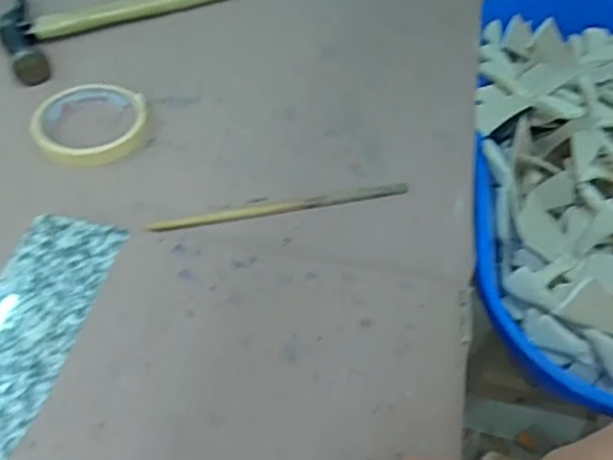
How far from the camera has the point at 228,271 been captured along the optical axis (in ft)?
1.35

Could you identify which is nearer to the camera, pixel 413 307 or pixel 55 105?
pixel 413 307

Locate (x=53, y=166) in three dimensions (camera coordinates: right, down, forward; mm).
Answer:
(-204, -51, 502)

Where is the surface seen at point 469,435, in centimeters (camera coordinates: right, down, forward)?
(27.4, 34.4, 104.8)

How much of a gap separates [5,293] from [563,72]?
0.58 m

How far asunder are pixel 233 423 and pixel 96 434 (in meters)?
0.07

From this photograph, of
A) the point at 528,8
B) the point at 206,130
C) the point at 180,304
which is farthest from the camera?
the point at 528,8

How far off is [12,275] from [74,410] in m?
0.11

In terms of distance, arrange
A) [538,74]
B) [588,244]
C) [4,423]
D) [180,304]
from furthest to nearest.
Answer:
[538,74] > [588,244] > [180,304] > [4,423]

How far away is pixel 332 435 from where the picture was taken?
34.1 centimetres

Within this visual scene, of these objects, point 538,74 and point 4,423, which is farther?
point 538,74

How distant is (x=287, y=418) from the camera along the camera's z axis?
347mm

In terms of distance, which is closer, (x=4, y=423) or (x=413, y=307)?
(x=4, y=423)

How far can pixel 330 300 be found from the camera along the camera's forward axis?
0.40 m

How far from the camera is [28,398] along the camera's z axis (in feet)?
1.16

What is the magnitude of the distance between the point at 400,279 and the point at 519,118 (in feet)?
1.08

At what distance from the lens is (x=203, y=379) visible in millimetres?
361

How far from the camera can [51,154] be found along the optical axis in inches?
19.94

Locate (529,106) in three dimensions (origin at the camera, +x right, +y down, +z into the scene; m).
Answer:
(0.232, -0.128, 0.649)

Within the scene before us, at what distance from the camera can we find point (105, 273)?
1.350 feet

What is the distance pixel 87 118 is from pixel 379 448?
1.252 feet

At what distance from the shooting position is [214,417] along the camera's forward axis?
0.35 metres

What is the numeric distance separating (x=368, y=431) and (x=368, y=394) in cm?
2.2
